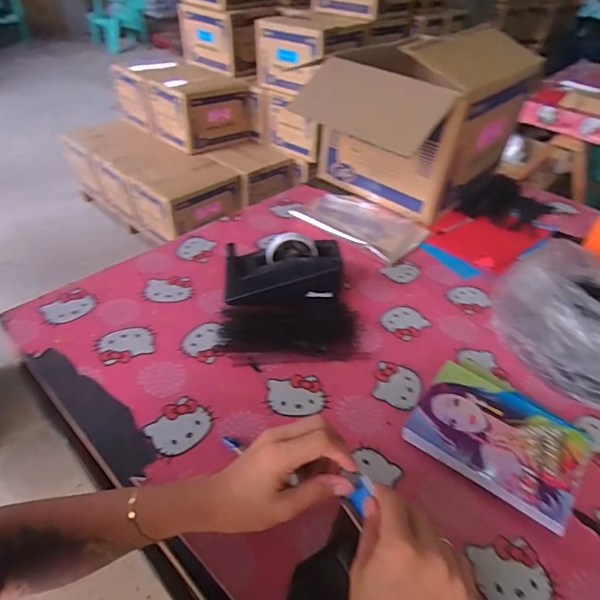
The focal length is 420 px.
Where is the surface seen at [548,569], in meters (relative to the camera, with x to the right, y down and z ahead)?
(0.272, 0.295, 0.458)

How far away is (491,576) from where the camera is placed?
44.9 centimetres

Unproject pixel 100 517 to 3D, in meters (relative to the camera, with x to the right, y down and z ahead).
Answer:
(-0.177, 0.193, 0.375)

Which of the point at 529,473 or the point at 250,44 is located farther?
the point at 250,44

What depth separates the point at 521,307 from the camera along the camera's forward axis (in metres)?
0.656

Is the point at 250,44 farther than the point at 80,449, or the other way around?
the point at 250,44

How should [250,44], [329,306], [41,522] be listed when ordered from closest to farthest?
1. [41,522]
2. [329,306]
3. [250,44]

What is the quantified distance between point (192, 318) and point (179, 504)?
380 millimetres

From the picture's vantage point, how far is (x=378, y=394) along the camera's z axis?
2.030ft

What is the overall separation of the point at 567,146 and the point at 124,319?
221.6 cm

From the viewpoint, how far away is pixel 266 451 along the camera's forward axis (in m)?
0.351

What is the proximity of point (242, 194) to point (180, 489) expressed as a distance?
205.8 cm

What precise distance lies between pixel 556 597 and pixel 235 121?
2.559m

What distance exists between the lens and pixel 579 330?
0.572 meters

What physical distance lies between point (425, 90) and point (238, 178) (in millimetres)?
1405

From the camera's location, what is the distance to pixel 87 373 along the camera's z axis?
621 mm

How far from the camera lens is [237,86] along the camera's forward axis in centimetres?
255.3

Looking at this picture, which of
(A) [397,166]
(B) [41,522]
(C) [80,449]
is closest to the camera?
(B) [41,522]

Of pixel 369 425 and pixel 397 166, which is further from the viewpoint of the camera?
pixel 397 166

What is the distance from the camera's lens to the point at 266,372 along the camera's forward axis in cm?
63.8

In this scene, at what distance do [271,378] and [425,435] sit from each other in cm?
23.0

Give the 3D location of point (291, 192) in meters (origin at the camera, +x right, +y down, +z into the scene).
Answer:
(-0.022, -0.286, 1.131)

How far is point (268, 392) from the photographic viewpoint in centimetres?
61.3
